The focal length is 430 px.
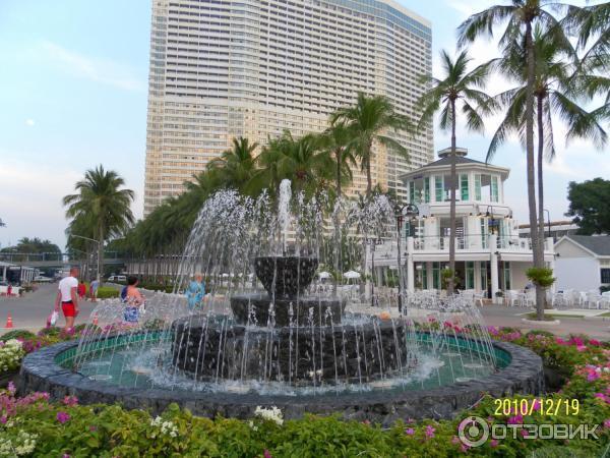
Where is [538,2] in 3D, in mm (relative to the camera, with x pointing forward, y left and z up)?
(18672, -10047, 9741)

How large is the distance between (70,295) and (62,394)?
6.14m

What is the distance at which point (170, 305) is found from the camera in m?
26.4

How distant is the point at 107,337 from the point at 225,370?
4.47 m

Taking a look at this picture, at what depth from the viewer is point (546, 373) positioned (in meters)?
7.87

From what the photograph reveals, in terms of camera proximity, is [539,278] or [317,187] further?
[317,187]

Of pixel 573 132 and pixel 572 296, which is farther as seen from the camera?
pixel 572 296

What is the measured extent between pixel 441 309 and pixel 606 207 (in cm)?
4637

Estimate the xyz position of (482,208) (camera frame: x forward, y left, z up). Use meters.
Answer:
(33.56, -13.73, 1.61)

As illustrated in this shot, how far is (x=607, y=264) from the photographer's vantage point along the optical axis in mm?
36094

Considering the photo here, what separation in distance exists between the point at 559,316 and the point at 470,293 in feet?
22.0

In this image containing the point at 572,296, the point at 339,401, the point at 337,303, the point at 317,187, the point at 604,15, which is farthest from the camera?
the point at 317,187

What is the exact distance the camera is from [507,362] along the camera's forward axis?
26.2 feet

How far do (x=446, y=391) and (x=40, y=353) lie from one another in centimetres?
676

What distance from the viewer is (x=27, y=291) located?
46.4m

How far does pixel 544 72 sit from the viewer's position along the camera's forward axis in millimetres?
19984

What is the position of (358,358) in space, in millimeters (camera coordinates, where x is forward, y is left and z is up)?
(6965, -857, -2082)

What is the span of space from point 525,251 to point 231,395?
1180 inches

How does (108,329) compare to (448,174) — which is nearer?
(108,329)

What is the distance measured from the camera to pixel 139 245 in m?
70.6

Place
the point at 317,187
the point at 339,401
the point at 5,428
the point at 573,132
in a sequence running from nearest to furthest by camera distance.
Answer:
1. the point at 5,428
2. the point at 339,401
3. the point at 573,132
4. the point at 317,187

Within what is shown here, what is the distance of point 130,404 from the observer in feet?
16.0

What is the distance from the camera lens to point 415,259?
31.5m
